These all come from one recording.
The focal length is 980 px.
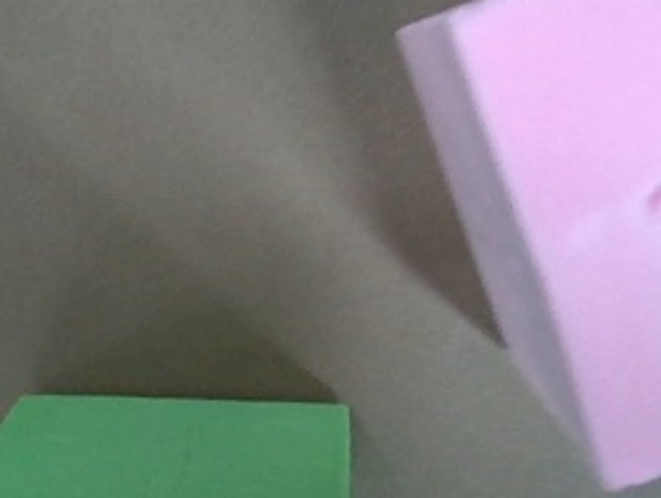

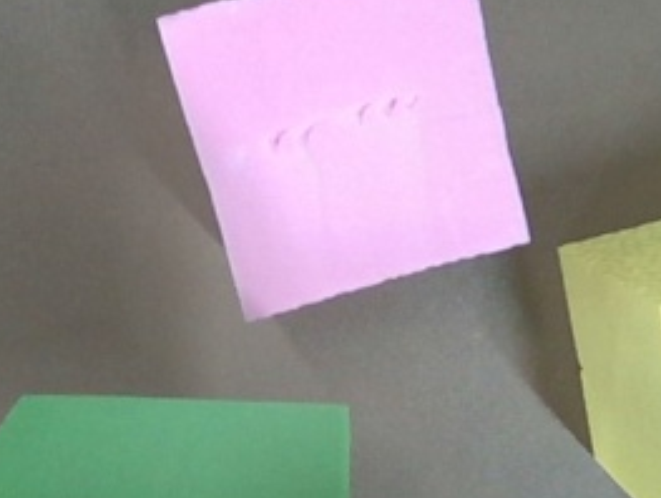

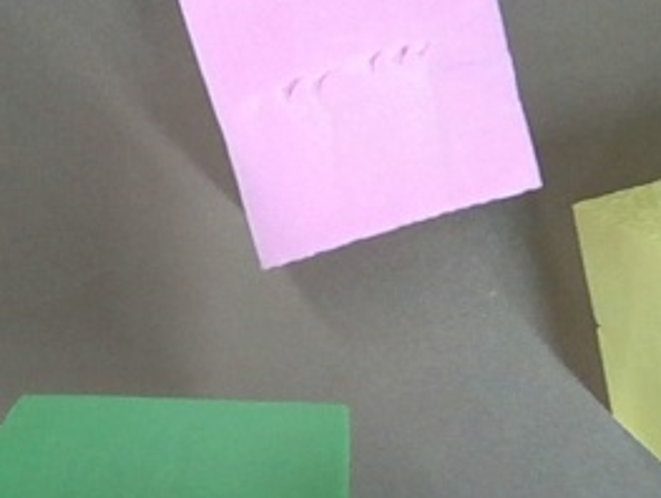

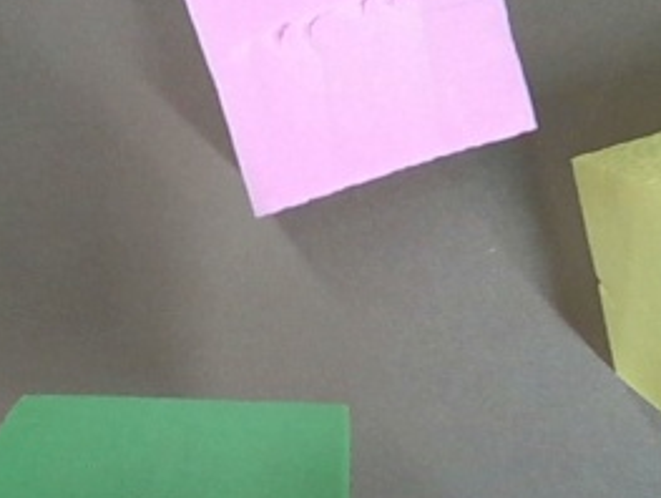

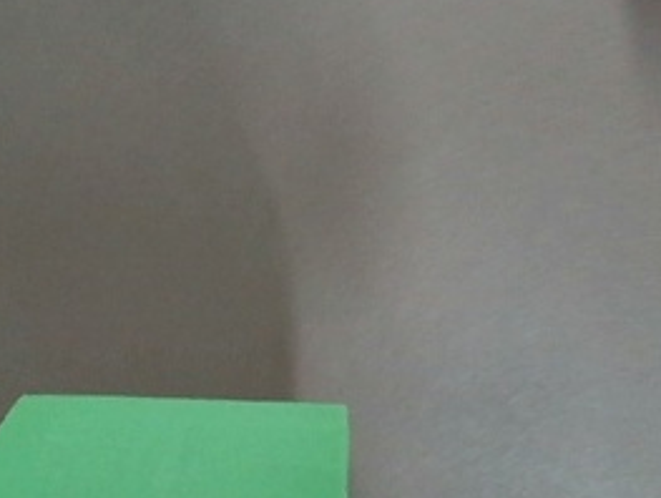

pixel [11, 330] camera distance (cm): 22.5
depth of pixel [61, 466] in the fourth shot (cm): 15.0
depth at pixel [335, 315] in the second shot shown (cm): 26.2
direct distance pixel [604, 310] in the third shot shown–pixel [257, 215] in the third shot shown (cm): 11.1
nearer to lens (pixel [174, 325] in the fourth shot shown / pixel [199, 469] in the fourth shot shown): pixel [199, 469] in the fourth shot shown
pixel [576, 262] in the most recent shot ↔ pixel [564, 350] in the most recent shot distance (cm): 2.0
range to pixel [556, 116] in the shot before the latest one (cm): 26.3
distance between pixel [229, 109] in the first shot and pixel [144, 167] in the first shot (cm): 1.9
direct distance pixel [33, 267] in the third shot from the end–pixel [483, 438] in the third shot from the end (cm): 13.3
